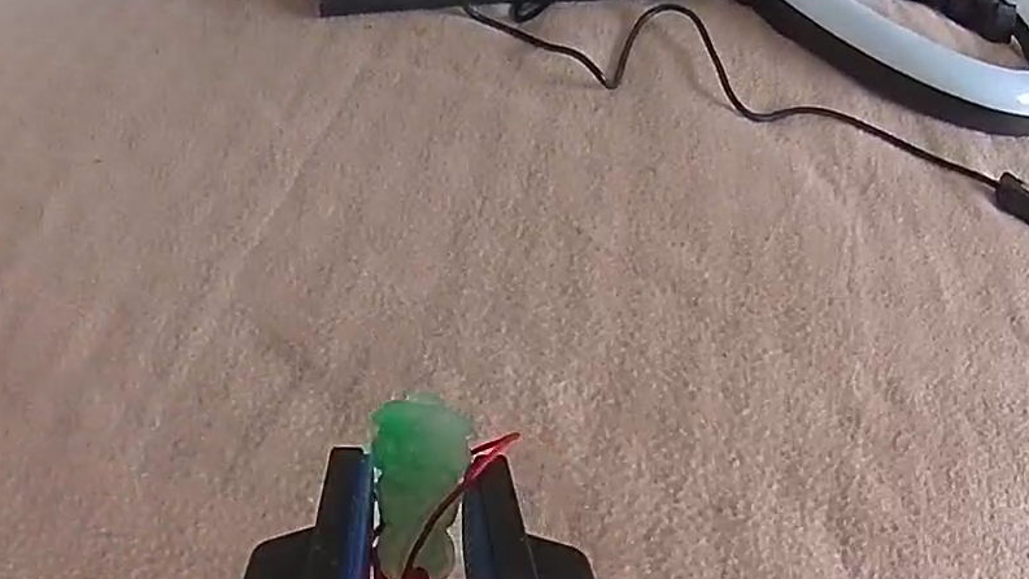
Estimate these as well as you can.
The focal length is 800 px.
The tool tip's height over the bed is 102 millimetres.
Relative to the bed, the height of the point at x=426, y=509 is 108 millimetres.
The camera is 226 millimetres above the bed.
